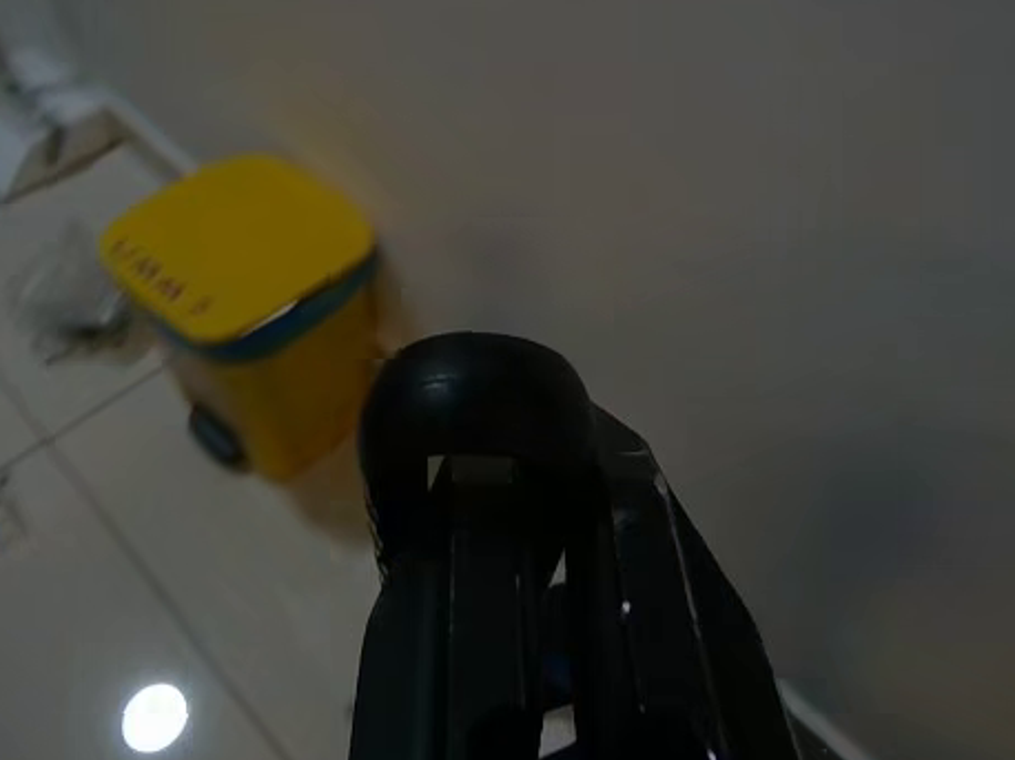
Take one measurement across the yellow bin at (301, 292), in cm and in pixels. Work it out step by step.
Actual span ~ 21.7 cm
Edge pixels: (173, 360), (373, 255)
Apparent span = sqrt((373 - 173)**2 + (360 - 255)**2) = 226 px
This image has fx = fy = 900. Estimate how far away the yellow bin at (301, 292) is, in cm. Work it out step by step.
Distance = focal length * actual span / apparent span = 900 * 21.7 / 226 = 86.4 cm
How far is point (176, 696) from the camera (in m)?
0.850
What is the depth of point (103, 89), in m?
1.226
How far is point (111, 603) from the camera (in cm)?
89.5
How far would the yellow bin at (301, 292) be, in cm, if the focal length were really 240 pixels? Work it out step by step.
Distance = focal length * actual span / apparent span = 240 * 21.7 / 226 = 23.0 cm
